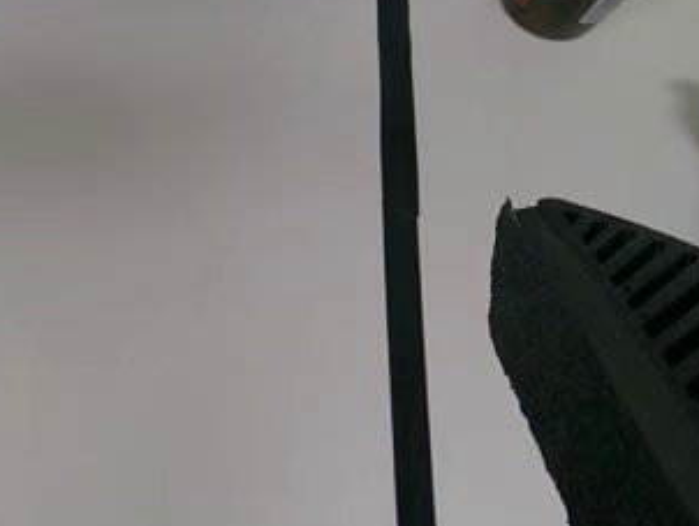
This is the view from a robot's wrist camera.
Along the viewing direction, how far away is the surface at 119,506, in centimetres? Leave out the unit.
40.8

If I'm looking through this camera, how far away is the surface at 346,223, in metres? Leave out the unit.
0.472

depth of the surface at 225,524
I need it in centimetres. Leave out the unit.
41.4

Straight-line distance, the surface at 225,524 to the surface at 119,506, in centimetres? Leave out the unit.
4.8

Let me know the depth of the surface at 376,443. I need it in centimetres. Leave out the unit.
43.9

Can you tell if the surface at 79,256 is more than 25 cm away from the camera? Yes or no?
Yes.

